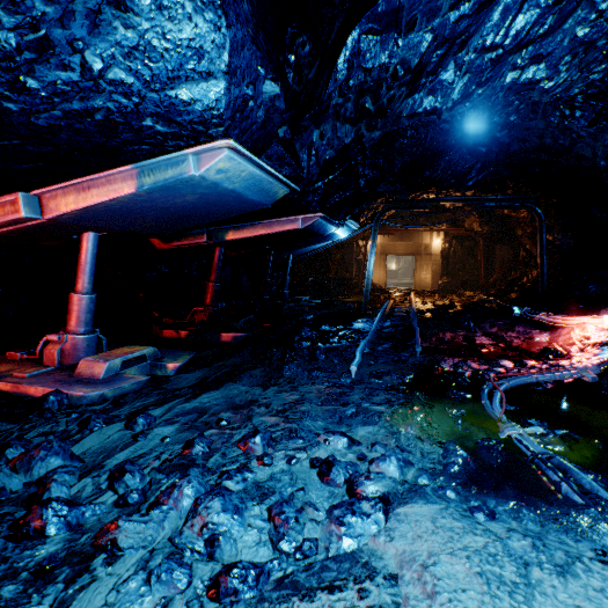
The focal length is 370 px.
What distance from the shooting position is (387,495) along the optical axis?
2.18 m

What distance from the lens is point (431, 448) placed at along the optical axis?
2.93m

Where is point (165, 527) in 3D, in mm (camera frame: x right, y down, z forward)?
(-702, 1129, 1905)

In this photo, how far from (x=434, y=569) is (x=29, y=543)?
6.08 feet

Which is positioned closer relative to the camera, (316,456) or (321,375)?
(316,456)

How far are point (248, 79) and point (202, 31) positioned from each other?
655 millimetres

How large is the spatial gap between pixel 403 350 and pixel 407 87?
4.00 m

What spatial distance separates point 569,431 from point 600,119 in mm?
6116

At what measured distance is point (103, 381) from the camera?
3.67 meters

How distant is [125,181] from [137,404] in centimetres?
197

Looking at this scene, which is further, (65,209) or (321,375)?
(321,375)

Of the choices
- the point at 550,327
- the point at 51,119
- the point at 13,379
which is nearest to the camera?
the point at 51,119

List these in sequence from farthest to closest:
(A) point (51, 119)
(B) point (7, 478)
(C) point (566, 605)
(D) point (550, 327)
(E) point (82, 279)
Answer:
(D) point (550, 327) → (E) point (82, 279) → (A) point (51, 119) → (B) point (7, 478) → (C) point (566, 605)

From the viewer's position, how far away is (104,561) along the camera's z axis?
166 cm

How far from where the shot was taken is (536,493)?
7.94 ft

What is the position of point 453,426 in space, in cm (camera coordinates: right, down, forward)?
(138, 113, 341)

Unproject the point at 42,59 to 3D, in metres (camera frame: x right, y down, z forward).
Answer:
(-1.34, -1.25, 1.89)

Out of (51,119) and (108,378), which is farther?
(108,378)

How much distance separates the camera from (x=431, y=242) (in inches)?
911

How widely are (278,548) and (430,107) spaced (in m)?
4.47

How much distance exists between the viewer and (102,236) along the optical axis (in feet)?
14.5

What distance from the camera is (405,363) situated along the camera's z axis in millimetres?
5425

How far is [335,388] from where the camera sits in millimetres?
4106
